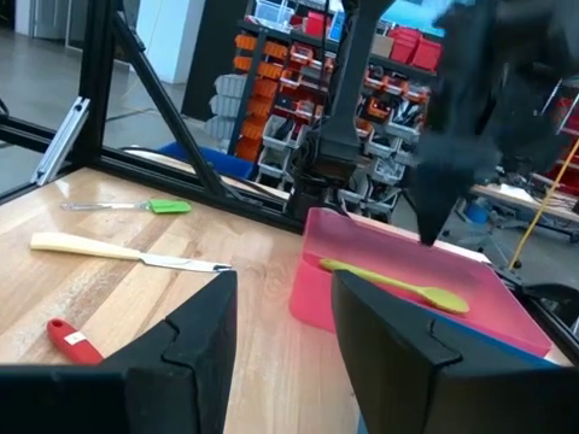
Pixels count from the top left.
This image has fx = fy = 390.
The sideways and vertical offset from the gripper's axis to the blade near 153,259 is 112 mm to the left and 139 mm down.
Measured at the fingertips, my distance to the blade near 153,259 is 344 mm.
